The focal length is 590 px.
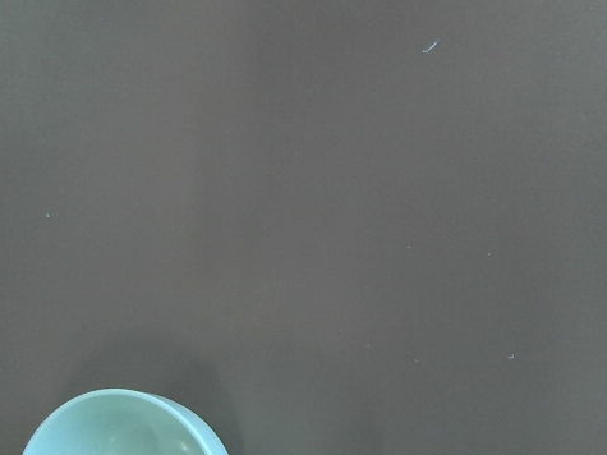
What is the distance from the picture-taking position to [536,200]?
0.32 metres

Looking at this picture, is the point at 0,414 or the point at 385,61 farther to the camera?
the point at 0,414

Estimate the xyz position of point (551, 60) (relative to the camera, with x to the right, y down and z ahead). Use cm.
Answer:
(13.7, -9.2, 32.5)

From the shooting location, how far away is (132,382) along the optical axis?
14.91 inches

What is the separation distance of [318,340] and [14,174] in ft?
0.85

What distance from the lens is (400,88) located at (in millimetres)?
352

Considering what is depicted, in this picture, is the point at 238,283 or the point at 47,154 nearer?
the point at 238,283

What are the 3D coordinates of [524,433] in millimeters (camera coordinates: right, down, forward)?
(115, 107, 298)

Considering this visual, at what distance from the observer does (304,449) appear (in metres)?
0.34

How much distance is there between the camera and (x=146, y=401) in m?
0.33

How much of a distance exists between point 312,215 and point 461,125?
0.10 m

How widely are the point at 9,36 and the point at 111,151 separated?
0.14 m

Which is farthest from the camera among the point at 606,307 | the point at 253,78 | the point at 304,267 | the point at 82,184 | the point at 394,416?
the point at 82,184

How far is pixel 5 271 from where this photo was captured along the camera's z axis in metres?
0.43

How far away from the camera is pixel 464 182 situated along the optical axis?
33.0cm

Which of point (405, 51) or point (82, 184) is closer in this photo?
point (405, 51)

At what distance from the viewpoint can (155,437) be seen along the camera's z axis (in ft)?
1.16

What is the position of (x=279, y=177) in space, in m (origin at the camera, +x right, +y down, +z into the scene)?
(-0.015, -0.031, 0.368)

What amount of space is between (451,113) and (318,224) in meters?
0.10

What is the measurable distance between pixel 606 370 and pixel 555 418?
3.6 cm

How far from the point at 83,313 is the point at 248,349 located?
12.3cm

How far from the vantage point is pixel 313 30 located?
0.38 meters

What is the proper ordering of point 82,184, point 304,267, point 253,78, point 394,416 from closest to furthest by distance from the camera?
1. point 394,416
2. point 304,267
3. point 253,78
4. point 82,184
